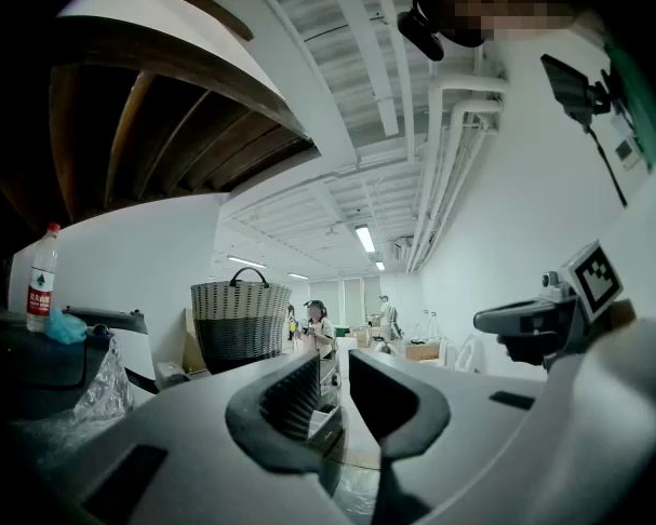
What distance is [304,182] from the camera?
5.174 ft

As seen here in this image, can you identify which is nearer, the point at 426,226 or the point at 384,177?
the point at 384,177

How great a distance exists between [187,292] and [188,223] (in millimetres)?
689

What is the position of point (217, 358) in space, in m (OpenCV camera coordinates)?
(-0.406, 0.347, 0.478)

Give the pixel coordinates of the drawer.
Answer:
[325,420]

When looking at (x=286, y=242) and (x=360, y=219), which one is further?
(x=286, y=242)

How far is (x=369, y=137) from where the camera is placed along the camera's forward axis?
1.189m

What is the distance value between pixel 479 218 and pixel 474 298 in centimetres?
94.1

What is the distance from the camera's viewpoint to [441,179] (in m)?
1.293

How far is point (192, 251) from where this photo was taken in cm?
139.7

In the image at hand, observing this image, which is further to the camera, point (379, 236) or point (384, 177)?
point (379, 236)

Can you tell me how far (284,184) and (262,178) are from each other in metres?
0.251

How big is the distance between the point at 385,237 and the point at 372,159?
7.722 feet

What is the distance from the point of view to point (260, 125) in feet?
2.743

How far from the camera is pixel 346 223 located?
248.9cm

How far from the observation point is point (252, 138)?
36.12 inches

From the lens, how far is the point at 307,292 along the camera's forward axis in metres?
5.588

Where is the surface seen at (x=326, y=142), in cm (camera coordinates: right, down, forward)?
(-1.3, -93.7, 110.6)
